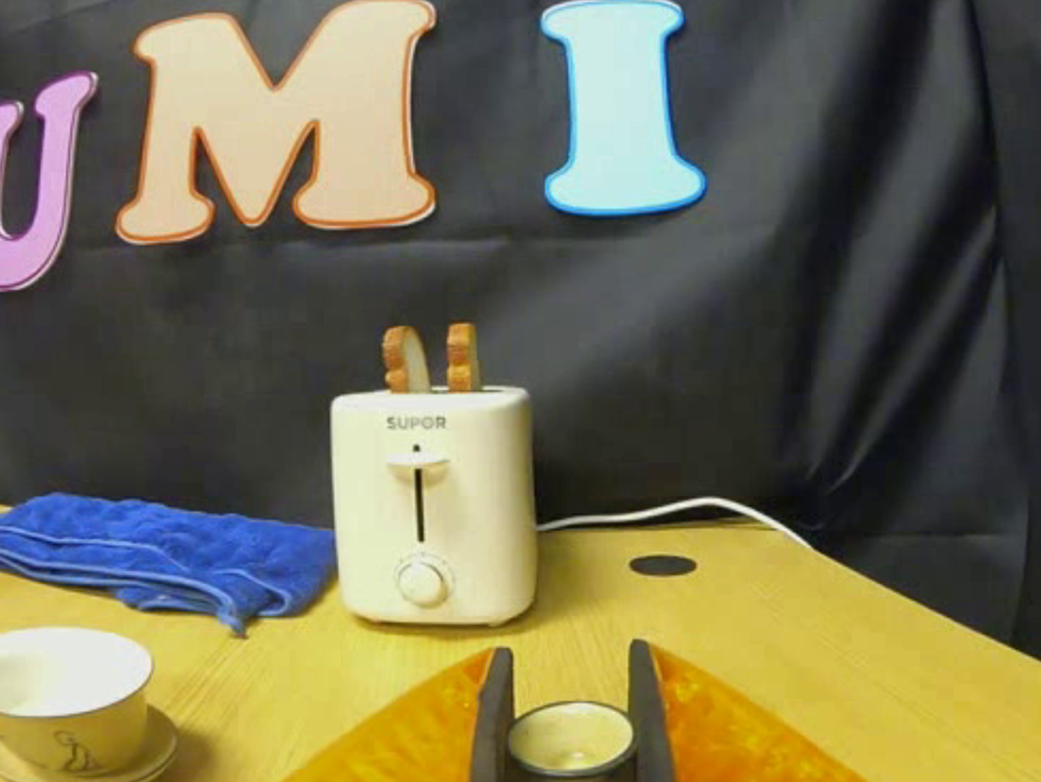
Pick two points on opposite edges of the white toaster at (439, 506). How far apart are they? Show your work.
Physical span ~ 13.4 cm
Edges: (335, 511), (533, 503)
Span in the image = sqrt((533 - 335)**2 + (511 - 503)**2) = 198 px
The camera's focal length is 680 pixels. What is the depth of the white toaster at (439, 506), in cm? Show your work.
Distance from the camera = focal length * physical span / span in the image = 680 * 13.4 / 198 = 46.0 cm
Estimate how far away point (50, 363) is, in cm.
70.5
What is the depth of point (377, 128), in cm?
72.7
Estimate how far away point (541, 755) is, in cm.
10.7
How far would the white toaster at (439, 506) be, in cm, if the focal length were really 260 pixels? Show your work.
Distance from the camera = focal length * physical span / span in the image = 260 * 13.4 / 198 = 17.6 cm
